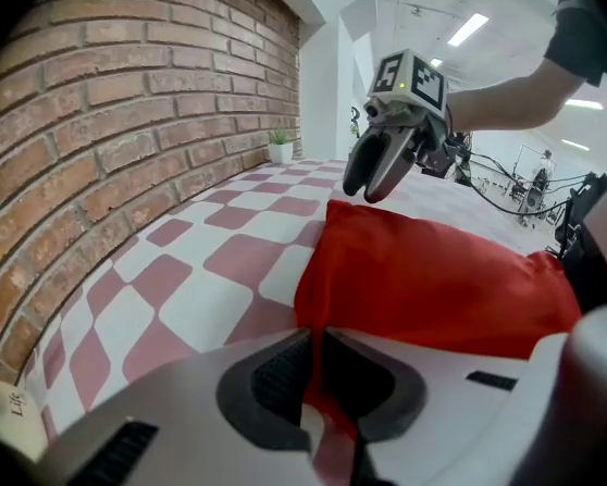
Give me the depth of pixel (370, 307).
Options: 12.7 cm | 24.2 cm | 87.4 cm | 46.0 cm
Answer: 12.7 cm
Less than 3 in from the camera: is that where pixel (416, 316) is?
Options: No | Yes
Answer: No
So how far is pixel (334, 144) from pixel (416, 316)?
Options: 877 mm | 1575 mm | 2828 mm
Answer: 877 mm
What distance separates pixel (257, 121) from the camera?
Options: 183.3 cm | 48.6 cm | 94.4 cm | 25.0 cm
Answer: 48.6 cm
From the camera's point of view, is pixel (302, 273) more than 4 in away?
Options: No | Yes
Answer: Yes
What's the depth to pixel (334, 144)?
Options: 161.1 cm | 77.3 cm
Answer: 77.3 cm
